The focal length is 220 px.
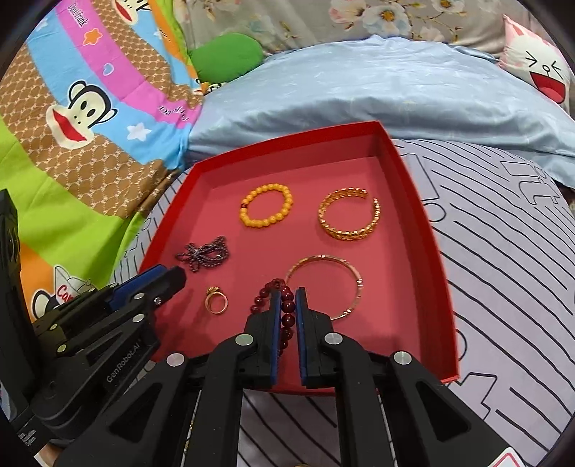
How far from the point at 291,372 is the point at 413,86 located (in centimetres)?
45.2

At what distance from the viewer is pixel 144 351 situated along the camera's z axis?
0.072 m

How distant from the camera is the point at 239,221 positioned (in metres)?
0.241

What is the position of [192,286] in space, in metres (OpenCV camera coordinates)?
(-0.098, 0.046, 0.209)

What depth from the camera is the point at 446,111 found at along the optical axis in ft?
0.786

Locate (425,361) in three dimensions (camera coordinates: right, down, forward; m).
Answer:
(0.085, 0.075, 0.105)

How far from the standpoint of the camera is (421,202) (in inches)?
4.85

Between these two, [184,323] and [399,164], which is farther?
[184,323]

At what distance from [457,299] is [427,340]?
0.042 m

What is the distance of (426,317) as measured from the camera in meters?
0.117

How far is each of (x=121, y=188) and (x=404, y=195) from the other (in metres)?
0.482

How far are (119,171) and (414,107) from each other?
563mm

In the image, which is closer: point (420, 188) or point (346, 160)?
point (420, 188)

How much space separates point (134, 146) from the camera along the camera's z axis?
0.370 meters

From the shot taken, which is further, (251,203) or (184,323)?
(251,203)

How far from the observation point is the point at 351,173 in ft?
0.758

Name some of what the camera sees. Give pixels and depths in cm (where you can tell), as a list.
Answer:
- thin bangle (325,285)
- gold ring (216,303)
- red tray (418,215): 12.9 cm

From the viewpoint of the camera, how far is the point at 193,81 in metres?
0.598
